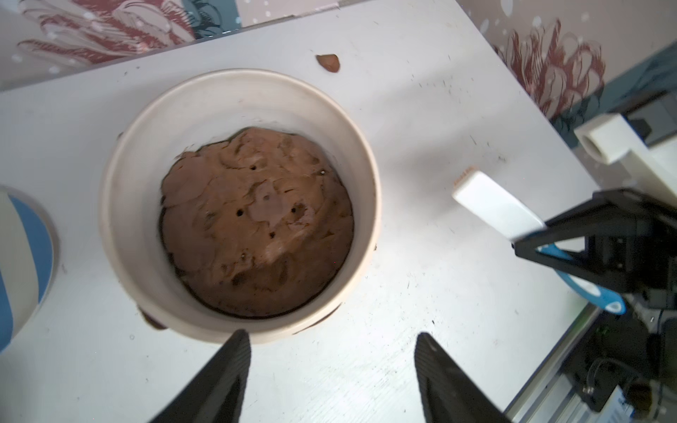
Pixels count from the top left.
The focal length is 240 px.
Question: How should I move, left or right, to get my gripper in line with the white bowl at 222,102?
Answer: left

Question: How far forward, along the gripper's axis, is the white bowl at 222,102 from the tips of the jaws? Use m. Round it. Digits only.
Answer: 0.19

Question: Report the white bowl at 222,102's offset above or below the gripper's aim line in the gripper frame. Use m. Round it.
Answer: 0.07 up

